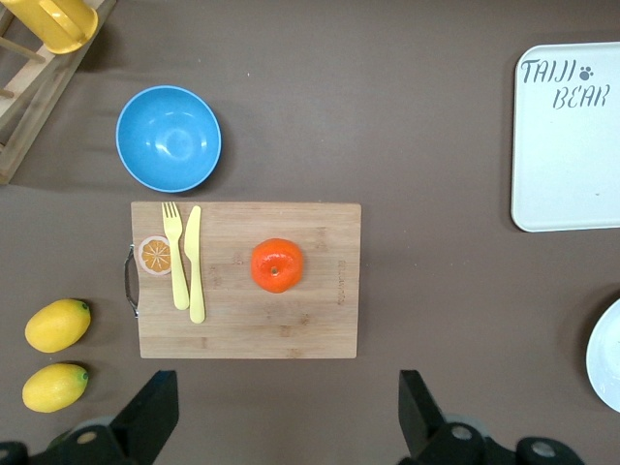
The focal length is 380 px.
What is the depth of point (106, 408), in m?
0.588
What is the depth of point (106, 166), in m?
0.535
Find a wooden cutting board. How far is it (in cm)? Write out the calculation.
Position in the image: (306, 322)
Opposite edges: (139, 279), (358, 279)
Apparent span = 358 − 139 = 219 px
Actual span ≈ 32.3 cm
Depth = focal length × actual span ÷ apparent span = 380 × 32.3 ÷ 219 = 56.0 cm
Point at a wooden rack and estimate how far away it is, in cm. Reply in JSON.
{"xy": [35, 89], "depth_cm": 46.3}
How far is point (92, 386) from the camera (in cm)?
58.2
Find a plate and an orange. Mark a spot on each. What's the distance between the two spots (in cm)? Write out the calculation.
Plate: at (567, 84), depth ≈ 54.0 cm
Orange: at (276, 263), depth ≈ 49.2 cm
Offset in the image plane ≈ 48.9 cm
Depth offset = 54.0 − 49.2 = 4.8 cm
Distance = √(offset in the image plane² + depth offset²) = √(48.9² + 4.8²) = 49.1 cm
